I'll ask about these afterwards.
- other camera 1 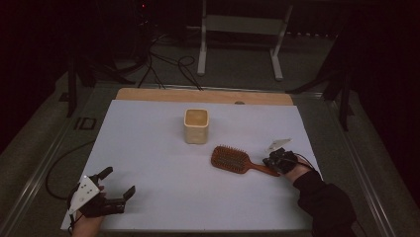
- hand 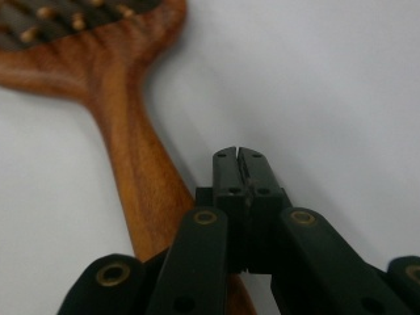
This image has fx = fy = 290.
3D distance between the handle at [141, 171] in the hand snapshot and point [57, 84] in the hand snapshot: 41 mm
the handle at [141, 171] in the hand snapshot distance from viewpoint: 86 mm
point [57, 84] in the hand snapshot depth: 92 mm
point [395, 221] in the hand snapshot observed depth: 118 mm
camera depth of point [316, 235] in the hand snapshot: 64 mm
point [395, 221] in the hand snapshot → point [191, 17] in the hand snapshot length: 123 mm
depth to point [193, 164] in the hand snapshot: 112 mm
